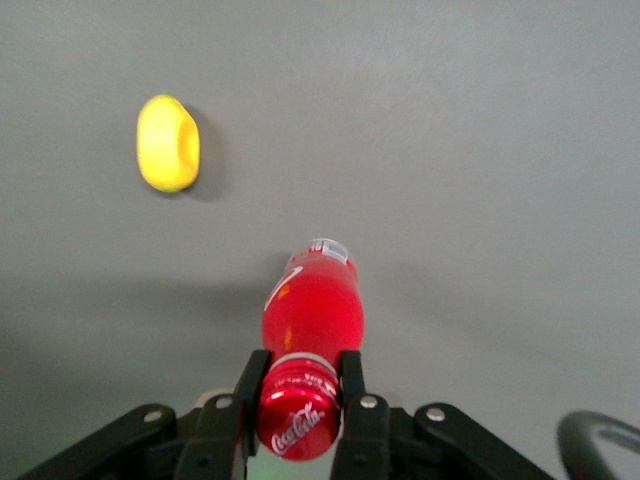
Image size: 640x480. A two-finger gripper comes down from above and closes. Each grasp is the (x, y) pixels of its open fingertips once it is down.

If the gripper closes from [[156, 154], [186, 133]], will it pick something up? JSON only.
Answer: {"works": false, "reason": "too_narrow"}

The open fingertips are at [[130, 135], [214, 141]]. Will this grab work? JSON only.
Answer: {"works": true}

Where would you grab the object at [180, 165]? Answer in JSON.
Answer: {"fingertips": [[127, 147], [216, 143]]}

